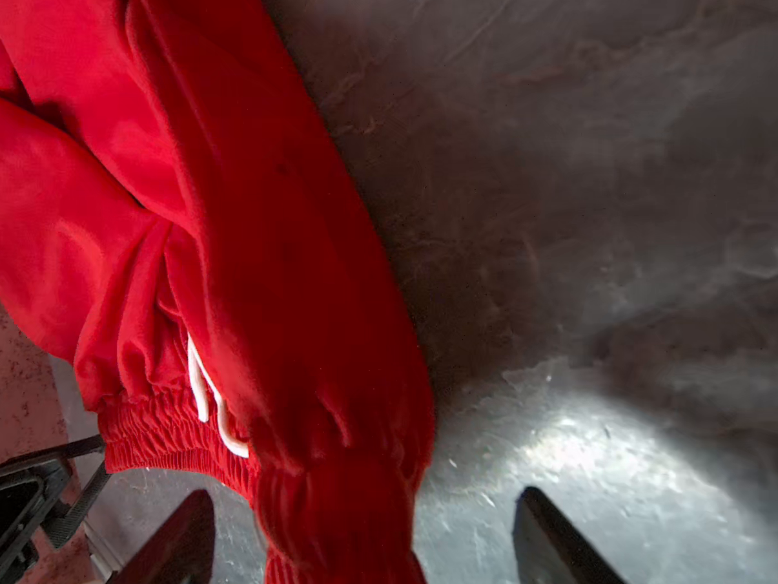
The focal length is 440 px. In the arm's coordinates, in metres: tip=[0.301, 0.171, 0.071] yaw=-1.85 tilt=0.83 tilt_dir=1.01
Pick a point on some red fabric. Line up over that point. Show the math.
Red fabric: pixel (135, 160)
Going straight down, the gripper lands at: (353, 515)
Gap right in the image ~ -0.150 m
Gap up in the image ~ 0.067 m
Image right, in the arm's axes = (cos(yaw), sin(yaw)) = (cos(-1.85), sin(-1.85)) = (-0.276, -0.961)
Image up, in the arm's axes = (-sin(yaw), cos(yaw)) = (0.961, -0.276)
Move = gap right * image right + gap up * image up = -0.150 * (-0.276, -0.961) + 0.067 * (0.961, -0.276) = (0.106, 0.126) m
Goal = tip + move = (0.301, 0.171) + (0.106, 0.126) = (0.407, 0.297) m
Distance to move = sqrt(0.106**2 + 0.126**2) = 0.165 m
Lined up before moving (within 0.02 m)? 0.165 >= 0.02, so no
